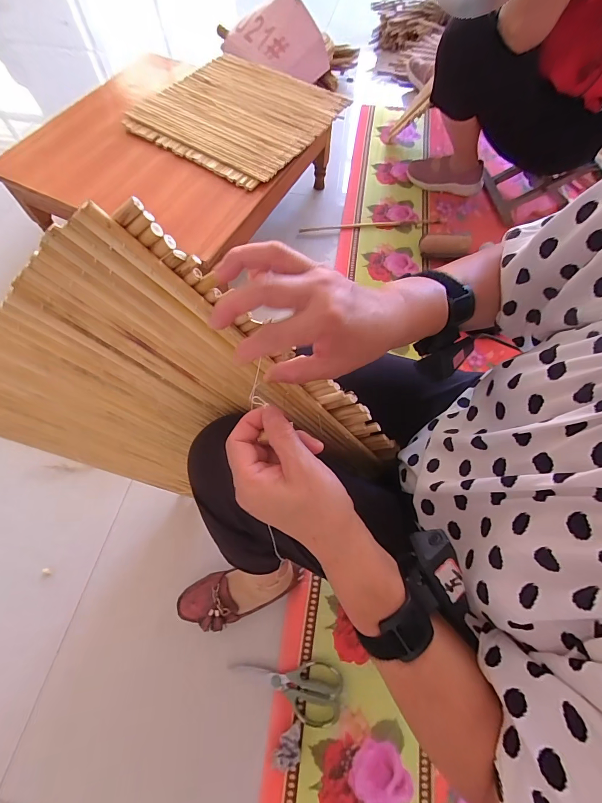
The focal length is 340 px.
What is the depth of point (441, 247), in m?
1.00
